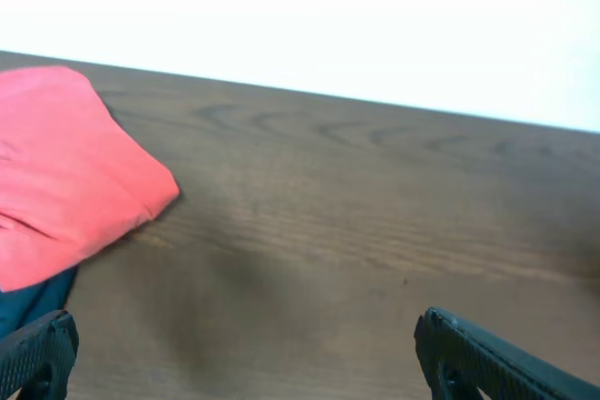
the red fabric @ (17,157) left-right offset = Left: 22.3 centimetres.
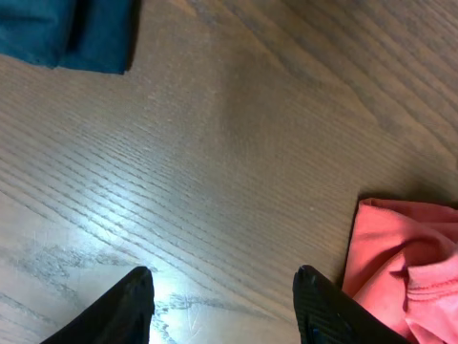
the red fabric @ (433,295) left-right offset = Right: 13.7 centimetres.
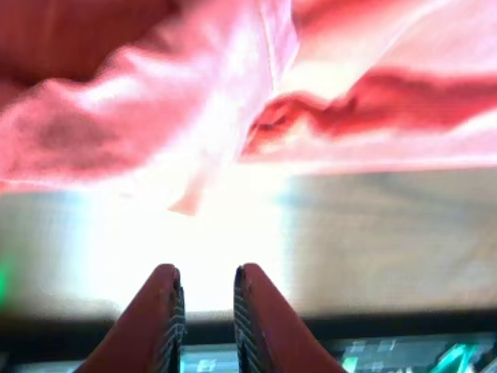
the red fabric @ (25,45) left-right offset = Left: 7.1 centimetres.
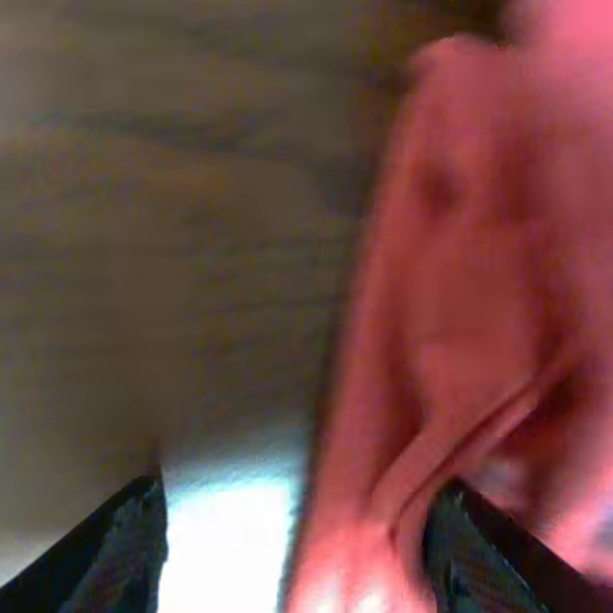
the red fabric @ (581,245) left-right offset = Right: 5.6 centimetres.
